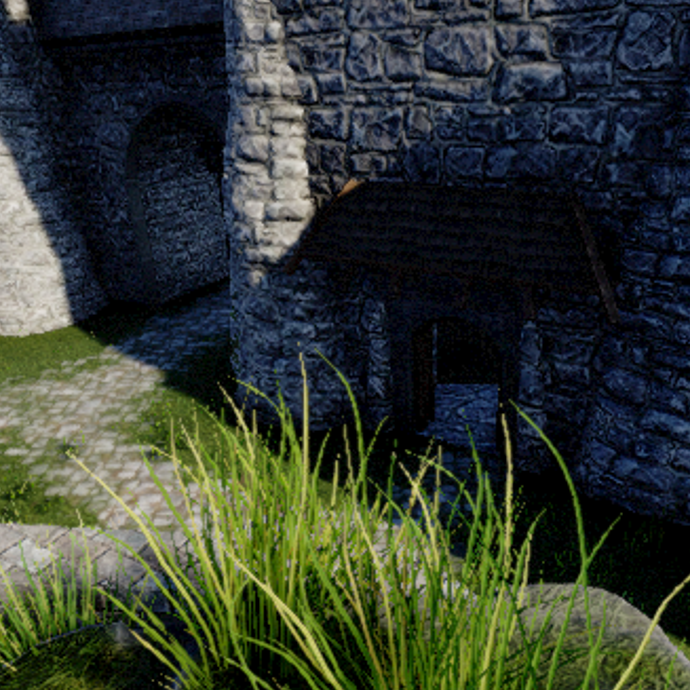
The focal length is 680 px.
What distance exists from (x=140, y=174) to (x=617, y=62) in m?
15.8

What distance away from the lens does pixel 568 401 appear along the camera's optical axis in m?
12.1

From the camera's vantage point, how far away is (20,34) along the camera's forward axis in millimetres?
19992

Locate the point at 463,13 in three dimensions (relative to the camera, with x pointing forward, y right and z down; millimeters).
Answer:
(10566, 1893, -5283)

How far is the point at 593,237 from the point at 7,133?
17246mm

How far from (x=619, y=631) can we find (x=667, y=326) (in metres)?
8.47

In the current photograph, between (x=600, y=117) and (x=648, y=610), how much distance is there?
7043mm

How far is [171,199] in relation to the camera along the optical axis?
22.8m

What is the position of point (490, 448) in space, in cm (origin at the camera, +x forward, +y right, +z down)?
(1365, 297, 208)

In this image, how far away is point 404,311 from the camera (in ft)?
43.9

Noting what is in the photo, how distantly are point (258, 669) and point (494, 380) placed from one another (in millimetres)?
14609

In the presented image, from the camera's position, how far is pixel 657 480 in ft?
34.2

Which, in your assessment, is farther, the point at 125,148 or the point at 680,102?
the point at 125,148

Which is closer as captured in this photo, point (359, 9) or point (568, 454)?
point (359, 9)

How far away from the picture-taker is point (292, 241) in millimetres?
13760

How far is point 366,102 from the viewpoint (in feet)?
39.7

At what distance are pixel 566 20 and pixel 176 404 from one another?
11.7 m

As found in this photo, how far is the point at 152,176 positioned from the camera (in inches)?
862

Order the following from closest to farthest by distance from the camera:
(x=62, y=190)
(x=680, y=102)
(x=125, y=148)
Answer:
(x=680, y=102) < (x=125, y=148) < (x=62, y=190)

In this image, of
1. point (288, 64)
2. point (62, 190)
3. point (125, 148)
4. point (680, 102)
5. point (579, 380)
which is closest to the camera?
point (680, 102)

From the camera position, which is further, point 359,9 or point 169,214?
point 169,214

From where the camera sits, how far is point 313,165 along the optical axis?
13.3 metres

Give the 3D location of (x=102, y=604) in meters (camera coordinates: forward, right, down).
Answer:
(3.91, -1.37, 1.47)
